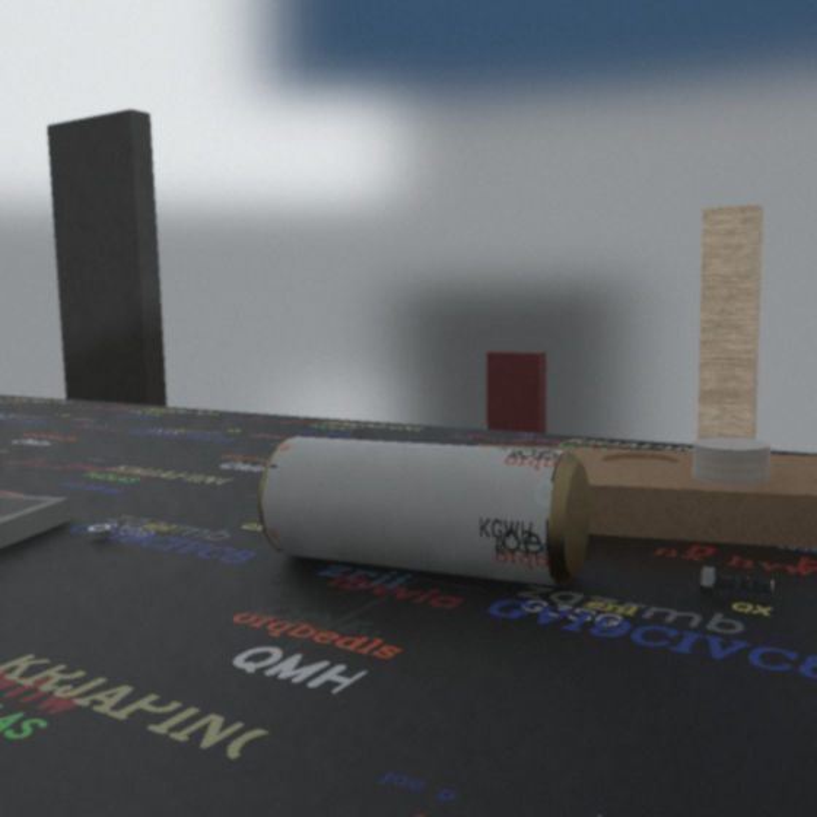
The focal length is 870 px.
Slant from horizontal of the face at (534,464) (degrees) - 26 degrees
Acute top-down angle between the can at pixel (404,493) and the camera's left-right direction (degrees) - 24 degrees
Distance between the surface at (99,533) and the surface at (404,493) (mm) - 171 millimeters
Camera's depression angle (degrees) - 7 degrees
